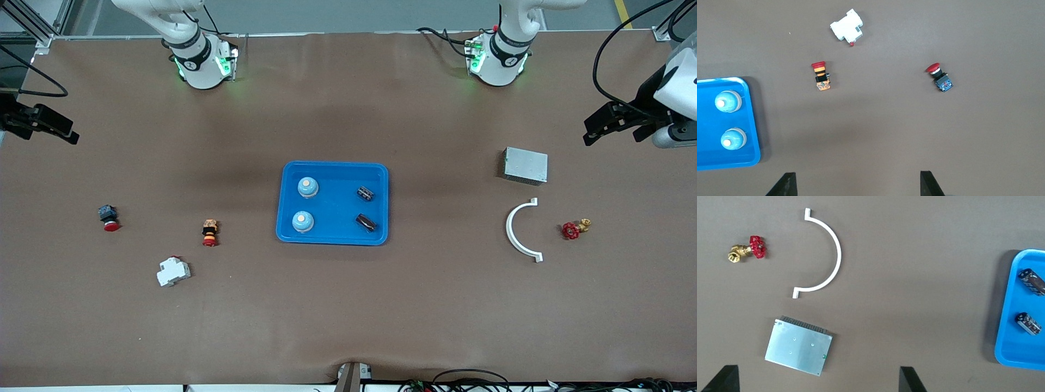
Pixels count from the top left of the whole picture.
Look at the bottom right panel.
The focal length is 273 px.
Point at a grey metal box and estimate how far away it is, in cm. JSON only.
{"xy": [798, 348], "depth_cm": 59.8}
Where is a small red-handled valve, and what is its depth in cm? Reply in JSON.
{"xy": [749, 249], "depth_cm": 58.3}
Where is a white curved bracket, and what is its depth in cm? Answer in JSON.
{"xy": [839, 251], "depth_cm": 58.7}
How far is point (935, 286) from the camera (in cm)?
61.2
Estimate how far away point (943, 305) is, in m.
0.62
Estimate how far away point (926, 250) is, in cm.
60.2
